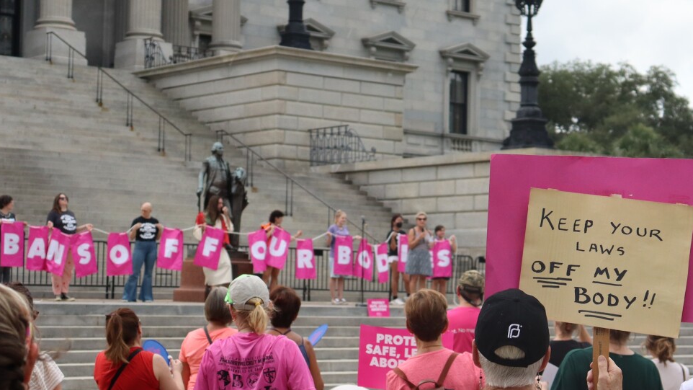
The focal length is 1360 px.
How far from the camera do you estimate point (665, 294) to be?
4798 mm

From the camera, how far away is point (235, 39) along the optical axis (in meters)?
43.9

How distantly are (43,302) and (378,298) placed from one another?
8453 mm

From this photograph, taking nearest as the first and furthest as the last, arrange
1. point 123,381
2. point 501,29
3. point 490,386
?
1. point 490,386
2. point 123,381
3. point 501,29

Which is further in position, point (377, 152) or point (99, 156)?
point (377, 152)

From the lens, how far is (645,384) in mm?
6263

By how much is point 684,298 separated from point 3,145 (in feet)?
91.9

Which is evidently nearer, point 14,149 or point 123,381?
point 123,381

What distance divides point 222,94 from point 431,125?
54.8 feet

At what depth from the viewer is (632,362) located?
6.27 m

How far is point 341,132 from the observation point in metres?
37.0

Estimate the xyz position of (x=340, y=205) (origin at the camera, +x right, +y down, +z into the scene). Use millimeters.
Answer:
(-144, 238, 32083)

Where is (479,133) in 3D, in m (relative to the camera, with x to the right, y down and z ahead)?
(5.40, -2.52, 54.97)

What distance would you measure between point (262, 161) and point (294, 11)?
415 centimetres

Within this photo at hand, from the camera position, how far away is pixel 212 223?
21.2m

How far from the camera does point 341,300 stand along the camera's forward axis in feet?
75.8

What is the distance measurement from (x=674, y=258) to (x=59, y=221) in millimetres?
16532

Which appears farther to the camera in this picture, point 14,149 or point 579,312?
point 14,149

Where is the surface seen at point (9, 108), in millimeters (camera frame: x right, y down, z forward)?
(-8286, -2124, 33599)

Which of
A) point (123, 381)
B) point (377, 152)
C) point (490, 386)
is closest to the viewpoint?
point (490, 386)

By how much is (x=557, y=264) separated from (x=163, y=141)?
3012 cm

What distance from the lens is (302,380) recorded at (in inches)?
263

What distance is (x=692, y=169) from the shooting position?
4.86 meters
